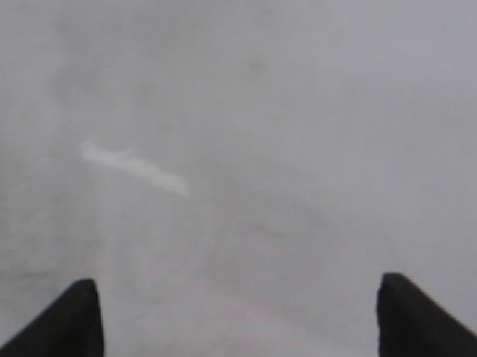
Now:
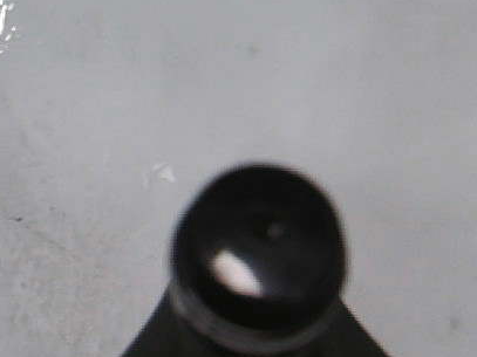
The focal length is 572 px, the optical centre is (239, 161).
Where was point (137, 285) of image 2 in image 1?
[18, 172]
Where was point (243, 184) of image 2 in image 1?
moved
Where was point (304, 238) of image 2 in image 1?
moved
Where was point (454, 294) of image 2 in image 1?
[243, 54]
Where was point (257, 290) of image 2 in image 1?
moved
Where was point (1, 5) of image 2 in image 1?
out of view
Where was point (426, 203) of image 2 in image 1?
out of view
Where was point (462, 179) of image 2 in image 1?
out of view
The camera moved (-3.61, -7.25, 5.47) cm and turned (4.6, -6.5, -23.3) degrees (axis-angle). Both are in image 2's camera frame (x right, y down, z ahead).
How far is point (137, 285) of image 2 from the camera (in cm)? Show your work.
Match in image 1: (18, 172)
Lens distortion: small
Without the rotation = (18, 172) rotated by (-4.6, 6.5, 23.3) degrees = (92, 143)
Disparity in y = 143 − 285 = -142 px
Pixels from centre = 143 − 161 = -18 px
Depth = (focal length × move down − pixels from centre × move ahead) ÷ disparity = (572 × (-7.25) − (-18) × 5.47) ÷ (-142) = (-4147 − (-98.46)) ÷ (-142) = -4048.54 ÷ (-142) = 28.5 cm
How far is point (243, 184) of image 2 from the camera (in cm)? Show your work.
Match in image 1: it moved, so can't triangulate
Depth ≈ 7.0 cm
